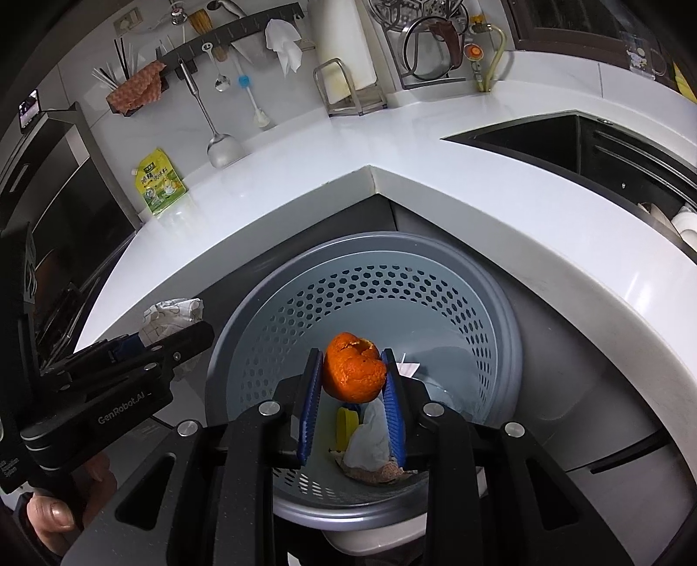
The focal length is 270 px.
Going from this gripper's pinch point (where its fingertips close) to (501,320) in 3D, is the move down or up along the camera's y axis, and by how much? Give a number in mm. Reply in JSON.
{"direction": "up", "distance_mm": 21}

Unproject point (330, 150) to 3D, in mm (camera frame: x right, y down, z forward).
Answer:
(-28, -213, 347)

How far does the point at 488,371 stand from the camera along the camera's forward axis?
0.624 ft

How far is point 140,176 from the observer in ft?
1.760

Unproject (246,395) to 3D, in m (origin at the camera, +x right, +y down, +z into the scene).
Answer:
(-0.107, 0.101, 0.251)

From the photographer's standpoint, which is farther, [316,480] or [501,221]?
[316,480]

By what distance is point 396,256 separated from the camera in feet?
0.886

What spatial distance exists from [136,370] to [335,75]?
2.391 feet

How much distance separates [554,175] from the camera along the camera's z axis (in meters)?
0.149

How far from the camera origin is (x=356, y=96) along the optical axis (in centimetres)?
49.3

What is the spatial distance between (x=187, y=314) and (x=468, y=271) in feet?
0.689

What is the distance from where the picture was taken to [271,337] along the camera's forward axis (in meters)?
0.296

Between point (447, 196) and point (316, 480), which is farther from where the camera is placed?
point (316, 480)

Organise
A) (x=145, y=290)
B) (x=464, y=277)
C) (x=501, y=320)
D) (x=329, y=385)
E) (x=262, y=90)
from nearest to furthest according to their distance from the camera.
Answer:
(x=329, y=385)
(x=501, y=320)
(x=464, y=277)
(x=145, y=290)
(x=262, y=90)

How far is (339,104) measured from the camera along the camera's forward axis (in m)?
0.605

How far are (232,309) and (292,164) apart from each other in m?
0.222

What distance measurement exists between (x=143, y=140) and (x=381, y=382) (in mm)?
863

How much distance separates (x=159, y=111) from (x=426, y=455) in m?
0.887

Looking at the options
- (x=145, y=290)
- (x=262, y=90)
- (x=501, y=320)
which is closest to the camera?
(x=501, y=320)

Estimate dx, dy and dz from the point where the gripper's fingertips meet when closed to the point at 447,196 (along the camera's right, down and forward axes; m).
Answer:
(0.067, -0.107, 0.041)

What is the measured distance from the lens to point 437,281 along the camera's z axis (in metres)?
0.254

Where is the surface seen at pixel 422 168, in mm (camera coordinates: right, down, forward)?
(63, -112, 208)

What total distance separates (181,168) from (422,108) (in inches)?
26.04

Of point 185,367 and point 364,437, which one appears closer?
point 185,367

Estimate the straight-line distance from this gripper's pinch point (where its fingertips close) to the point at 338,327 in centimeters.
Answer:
22.0

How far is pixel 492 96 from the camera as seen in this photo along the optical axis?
45.2cm

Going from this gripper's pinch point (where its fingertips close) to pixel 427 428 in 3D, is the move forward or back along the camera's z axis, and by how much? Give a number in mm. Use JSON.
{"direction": "back", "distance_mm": 58}
